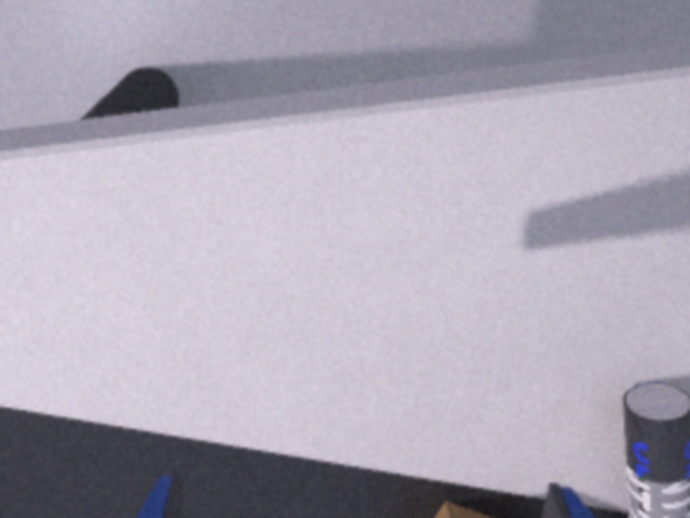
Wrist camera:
The camera's distance to the battery at (660,486) comes out to 23.1 cm.
The battery at (660,486) and the spot at pixel (191,111) are 17.1 cm apart.
In this photo, of the spot at pixel (67,55) and the spot at pixel (1,486), the more distant one is the spot at pixel (67,55).
The real-world distance between the spot at pixel (330,27) and the spot at pixel (224,137) is approximately 92.1 cm.
Comparing the spot at pixel (330,27) with the spot at pixel (224,137), the nearer to the camera is the spot at pixel (224,137).
The camera's distance to the spot at pixel (191,111) comes out to 21.6 cm.
The z-distance from the camera to the spot at pixel (552,90) is 19.9 cm.
